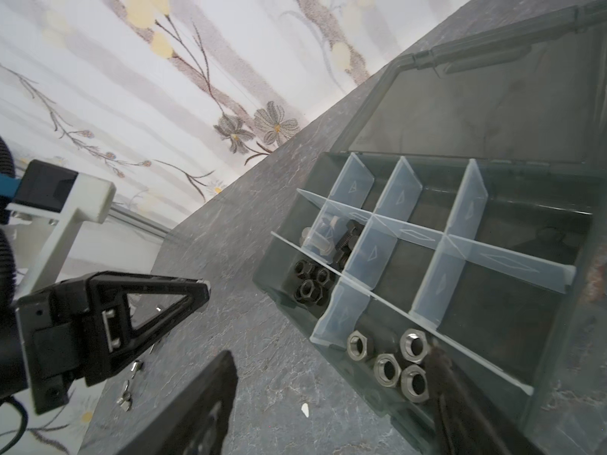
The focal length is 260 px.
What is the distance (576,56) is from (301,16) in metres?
0.390

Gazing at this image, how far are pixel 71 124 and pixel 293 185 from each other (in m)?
0.570

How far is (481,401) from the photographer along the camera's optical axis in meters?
0.070

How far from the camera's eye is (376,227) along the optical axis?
244mm

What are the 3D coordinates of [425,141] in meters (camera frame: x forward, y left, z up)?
(0.302, -0.152, 0.100)

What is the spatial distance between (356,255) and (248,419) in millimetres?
239

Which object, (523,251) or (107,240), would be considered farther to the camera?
(107,240)

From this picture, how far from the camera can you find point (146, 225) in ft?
3.003

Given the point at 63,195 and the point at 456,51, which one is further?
the point at 456,51

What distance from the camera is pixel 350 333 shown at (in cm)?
26.1

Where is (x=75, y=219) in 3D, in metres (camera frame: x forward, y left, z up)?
(0.203, 0.162, 0.006)

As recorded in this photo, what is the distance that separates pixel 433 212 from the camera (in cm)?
25.4

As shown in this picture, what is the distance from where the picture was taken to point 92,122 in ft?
2.110

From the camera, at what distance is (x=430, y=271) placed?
177 mm

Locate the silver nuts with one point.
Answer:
[387, 368]

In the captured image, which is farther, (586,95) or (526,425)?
(586,95)

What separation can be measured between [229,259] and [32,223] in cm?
34.9

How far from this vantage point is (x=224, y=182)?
760mm
